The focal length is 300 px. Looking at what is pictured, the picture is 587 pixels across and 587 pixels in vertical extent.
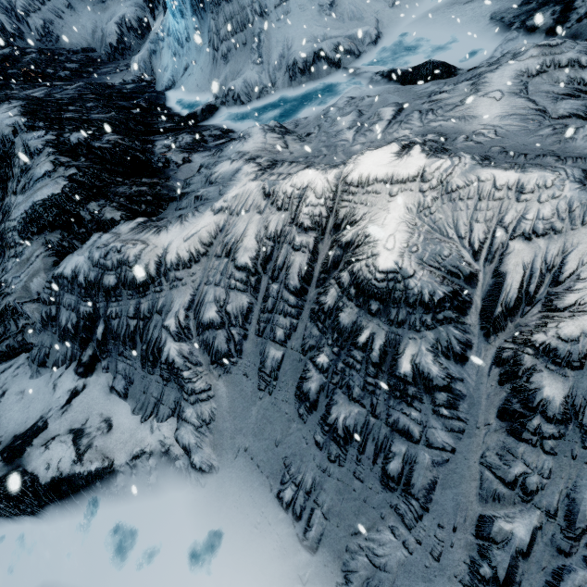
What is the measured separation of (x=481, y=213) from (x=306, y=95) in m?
7.45

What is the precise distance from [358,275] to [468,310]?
1.02m

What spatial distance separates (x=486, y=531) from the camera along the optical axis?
2320 mm

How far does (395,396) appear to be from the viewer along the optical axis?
2748 millimetres

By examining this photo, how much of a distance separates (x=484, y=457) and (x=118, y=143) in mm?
8565

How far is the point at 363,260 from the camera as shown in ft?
9.65

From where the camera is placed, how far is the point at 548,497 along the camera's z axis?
2178 millimetres

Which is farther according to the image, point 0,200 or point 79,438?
point 0,200

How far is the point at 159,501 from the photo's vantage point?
395 cm

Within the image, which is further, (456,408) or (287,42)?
(287,42)

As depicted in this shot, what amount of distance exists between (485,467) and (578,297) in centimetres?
153

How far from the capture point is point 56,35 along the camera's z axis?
1608cm

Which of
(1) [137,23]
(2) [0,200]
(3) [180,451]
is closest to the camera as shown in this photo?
(3) [180,451]

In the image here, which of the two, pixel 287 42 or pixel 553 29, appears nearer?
pixel 553 29

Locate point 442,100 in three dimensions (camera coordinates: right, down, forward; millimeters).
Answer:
(2511, -3261, 5003)

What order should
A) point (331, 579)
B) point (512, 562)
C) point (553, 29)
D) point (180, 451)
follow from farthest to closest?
point (553, 29) → point (180, 451) → point (331, 579) → point (512, 562)

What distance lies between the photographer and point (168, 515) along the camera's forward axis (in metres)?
3.88

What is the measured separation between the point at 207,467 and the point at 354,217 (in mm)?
3534

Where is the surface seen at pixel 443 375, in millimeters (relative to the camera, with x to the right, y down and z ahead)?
(1314, 715, 2586)

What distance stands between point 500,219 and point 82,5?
25.1m

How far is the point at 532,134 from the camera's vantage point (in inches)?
147

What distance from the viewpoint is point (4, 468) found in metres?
4.25

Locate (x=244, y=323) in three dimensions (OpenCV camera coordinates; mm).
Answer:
(-640, 396, 3902)
